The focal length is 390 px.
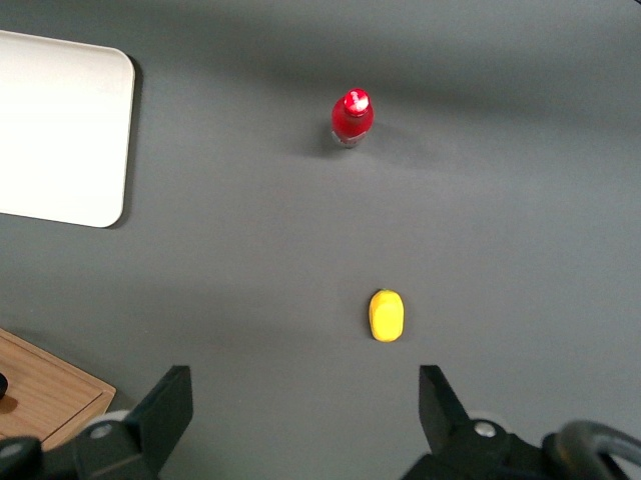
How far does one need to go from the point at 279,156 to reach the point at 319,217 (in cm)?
11.0

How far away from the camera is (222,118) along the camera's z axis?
0.574 m

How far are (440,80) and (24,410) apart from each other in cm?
72.8

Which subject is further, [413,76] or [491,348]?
[491,348]

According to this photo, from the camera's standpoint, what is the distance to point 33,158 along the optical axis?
22.83 inches

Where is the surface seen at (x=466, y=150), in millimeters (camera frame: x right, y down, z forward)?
(212, -135, 578)

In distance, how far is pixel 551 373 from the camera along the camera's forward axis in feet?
2.030

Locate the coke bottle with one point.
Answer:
(353,117)

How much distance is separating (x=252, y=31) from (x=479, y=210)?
1.410ft

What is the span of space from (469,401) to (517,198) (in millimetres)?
334

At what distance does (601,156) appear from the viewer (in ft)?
1.900

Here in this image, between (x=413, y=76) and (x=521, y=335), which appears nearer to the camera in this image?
(x=413, y=76)

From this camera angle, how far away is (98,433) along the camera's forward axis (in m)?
0.095

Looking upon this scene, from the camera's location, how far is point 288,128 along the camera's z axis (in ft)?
1.887

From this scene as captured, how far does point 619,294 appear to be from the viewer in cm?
60.4

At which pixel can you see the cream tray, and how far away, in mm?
(60,130), 575 mm

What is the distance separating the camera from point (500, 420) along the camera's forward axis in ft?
2.060

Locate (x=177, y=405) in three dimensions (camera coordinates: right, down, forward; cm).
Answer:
(-4.9, 5.5, 12.8)
